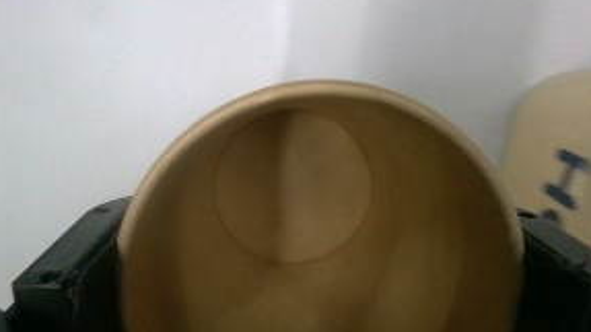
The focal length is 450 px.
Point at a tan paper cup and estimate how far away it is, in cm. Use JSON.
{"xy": [320, 238], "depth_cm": 16.3}
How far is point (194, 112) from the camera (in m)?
0.201
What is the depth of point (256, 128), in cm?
14.4
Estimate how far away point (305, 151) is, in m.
0.147
